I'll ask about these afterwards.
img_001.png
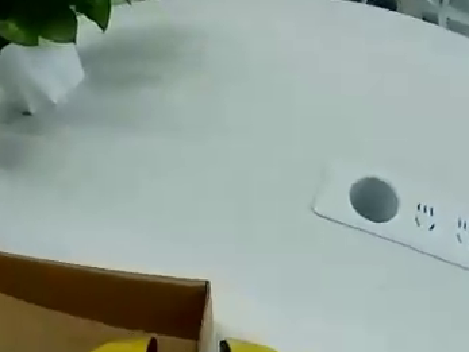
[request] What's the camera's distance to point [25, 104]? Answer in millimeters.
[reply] 350
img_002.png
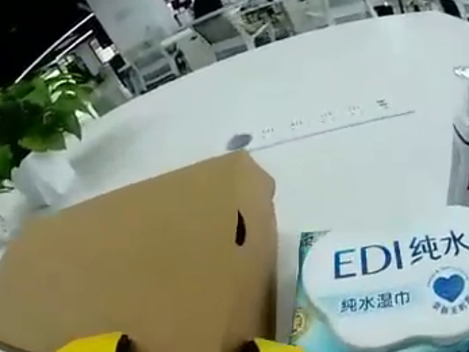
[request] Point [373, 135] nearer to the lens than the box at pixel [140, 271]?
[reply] No
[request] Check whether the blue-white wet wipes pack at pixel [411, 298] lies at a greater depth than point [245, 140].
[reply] No
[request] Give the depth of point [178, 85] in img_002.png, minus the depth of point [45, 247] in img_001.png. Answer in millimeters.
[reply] 664
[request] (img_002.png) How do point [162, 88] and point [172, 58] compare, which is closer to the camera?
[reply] point [162, 88]
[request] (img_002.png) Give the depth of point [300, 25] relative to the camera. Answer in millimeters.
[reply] 2507
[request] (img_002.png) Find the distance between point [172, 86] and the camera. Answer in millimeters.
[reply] 896
